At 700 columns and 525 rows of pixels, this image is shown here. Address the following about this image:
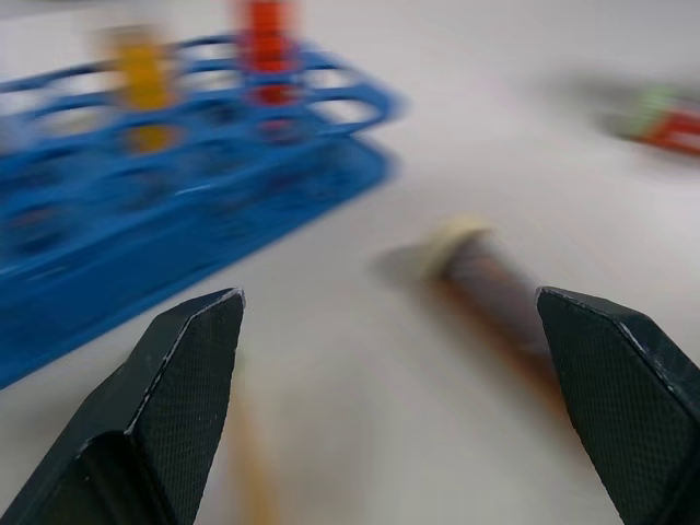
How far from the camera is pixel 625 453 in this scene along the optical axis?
0.070 metres

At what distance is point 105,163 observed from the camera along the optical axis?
0.586 feet

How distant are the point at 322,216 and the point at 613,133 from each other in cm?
19.5

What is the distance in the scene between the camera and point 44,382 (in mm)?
162

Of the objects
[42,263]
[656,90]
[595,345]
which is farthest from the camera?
[656,90]

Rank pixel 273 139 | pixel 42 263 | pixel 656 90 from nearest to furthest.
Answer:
pixel 42 263
pixel 273 139
pixel 656 90

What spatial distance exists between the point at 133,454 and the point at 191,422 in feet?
0.052

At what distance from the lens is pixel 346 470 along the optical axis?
0.141 meters

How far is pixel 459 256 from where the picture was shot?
0.619ft

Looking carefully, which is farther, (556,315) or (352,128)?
(352,128)

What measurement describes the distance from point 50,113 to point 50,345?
0.375 feet

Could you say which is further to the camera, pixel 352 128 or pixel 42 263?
pixel 352 128

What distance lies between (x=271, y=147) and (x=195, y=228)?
0.049 metres

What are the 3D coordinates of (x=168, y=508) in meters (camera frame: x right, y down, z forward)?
(-0.027, 0.036, 0.063)

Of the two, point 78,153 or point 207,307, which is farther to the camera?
point 78,153

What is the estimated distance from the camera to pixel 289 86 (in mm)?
231

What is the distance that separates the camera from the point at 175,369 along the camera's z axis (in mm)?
67

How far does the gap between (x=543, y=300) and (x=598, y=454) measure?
34mm

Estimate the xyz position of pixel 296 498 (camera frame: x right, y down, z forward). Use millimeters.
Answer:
(-17, 73, 135)

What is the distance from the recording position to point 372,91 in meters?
0.225

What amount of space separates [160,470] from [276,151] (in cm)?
15.4

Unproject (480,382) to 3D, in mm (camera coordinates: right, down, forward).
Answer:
(48, 44, 162)

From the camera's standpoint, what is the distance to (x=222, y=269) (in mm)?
200
